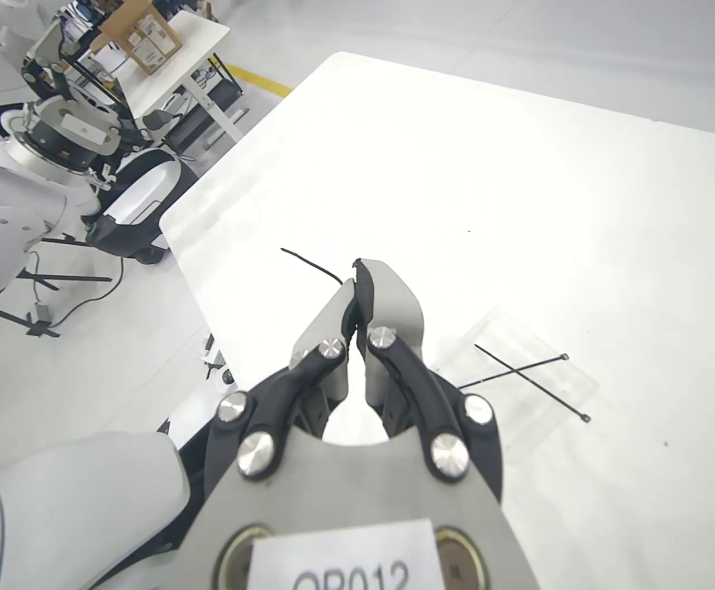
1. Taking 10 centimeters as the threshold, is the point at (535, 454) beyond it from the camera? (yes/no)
Yes.
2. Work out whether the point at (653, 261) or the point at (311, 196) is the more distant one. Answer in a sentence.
Checking the point at (653, 261) against the point at (311, 196), the farther from the camera turns out to be the point at (311, 196).
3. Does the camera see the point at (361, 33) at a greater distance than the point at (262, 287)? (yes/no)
Yes.
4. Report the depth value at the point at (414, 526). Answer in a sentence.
The point at (414, 526) appears at a camera distance of 4.8 centimeters.
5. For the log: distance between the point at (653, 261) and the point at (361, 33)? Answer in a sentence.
The estimated distance from the point at (361, 33) to the point at (653, 261) is 240.1 centimeters.
